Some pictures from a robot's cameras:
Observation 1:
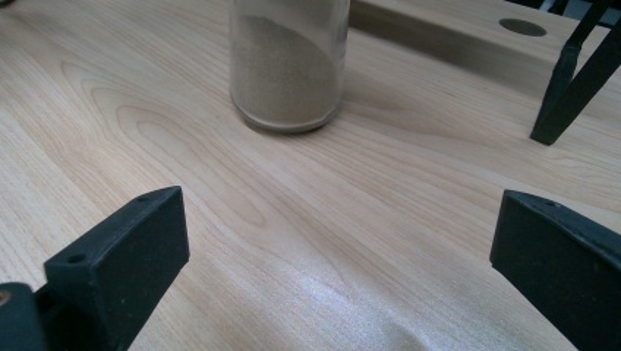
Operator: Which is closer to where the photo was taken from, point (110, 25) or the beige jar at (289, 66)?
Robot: Closer: the beige jar at (289, 66)
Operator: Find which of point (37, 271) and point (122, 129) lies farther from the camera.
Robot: Point (122, 129) lies farther out.
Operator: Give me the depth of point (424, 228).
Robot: Depth: 14.3 cm.
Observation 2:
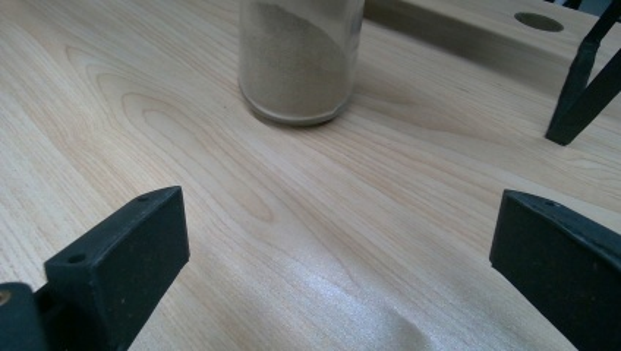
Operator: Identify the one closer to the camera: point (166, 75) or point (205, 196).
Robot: Point (205, 196) sits closer.
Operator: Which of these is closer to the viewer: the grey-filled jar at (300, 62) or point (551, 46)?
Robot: It's the grey-filled jar at (300, 62).
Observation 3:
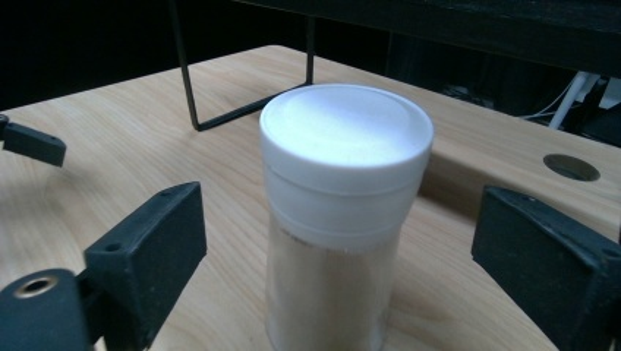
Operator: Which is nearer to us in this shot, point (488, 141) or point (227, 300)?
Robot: Pretty sure it's point (227, 300).
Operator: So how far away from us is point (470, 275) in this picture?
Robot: I'd say 18.4 cm.
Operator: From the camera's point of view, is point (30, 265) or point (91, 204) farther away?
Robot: It's point (91, 204).
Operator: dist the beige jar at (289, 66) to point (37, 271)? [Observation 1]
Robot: Approximately 13.3 cm.
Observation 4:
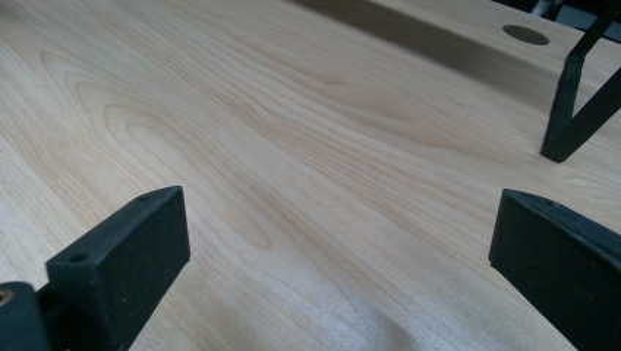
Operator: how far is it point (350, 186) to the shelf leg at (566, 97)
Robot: Looks like 20.1 cm.
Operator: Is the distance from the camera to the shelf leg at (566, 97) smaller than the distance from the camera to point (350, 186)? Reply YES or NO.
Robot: NO
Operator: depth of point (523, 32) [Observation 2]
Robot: Somewhere near 29.5 cm.
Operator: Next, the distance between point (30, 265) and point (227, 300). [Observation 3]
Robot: My estimate is 11.8 cm.
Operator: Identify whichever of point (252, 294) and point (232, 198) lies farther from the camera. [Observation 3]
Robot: Point (232, 198) is further.
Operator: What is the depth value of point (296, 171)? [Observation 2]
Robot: Estimated at 15.4 cm.
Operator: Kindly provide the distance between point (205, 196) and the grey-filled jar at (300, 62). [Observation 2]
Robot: That's roughly 7.7 cm.
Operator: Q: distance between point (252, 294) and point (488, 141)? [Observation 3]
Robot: roughly 26.1 cm
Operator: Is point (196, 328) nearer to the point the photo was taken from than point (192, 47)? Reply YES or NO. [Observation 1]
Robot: YES
